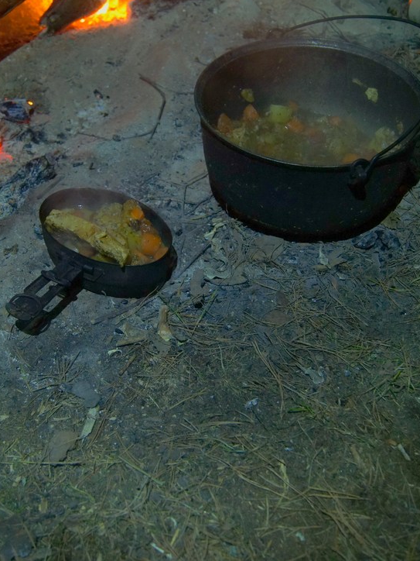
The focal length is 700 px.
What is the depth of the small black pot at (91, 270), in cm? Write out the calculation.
Opposite edges: (6, 309), (170, 228)
True span ≈ 21.7 cm
Span in pixels = √((170 − 6)² + (309 − 228)²) = 183 px
Distance = focal length × true span / span in pixels = 700 × 21.7 / 183 = 83.0 cm
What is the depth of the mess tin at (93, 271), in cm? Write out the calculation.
Opposite edges: (6, 310), (169, 228)
True span ≈ 21.6 cm
Span in pixels = √((169 − 6)² + (310 − 228)²) = 182 px
Distance = focal length × true span / span in pixels = 700 × 21.6 / 182 = 83.1 cm
